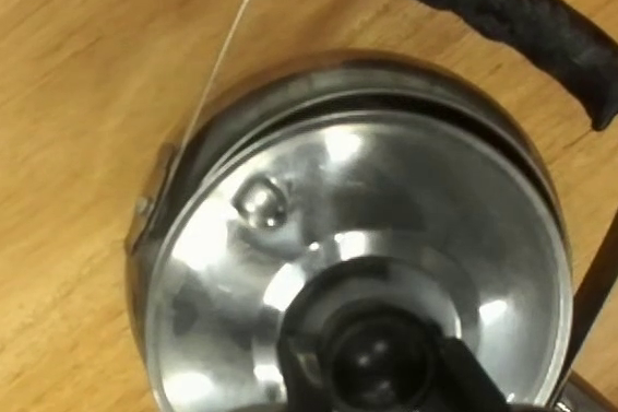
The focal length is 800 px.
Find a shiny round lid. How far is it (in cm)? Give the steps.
Location: (369, 209)
Edges: (148, 284), (564, 245)
Size in the image = sqrt((564 - 148)^2 + (284 - 245)^2) = 418 px
Physical size: about 9.1 cm
Distance = focal length * physical size / size in the image = 800 * 9.1 / 418 = 17.4 cm
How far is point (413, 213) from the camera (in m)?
0.169
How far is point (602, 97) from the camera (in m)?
0.182
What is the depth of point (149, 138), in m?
0.245
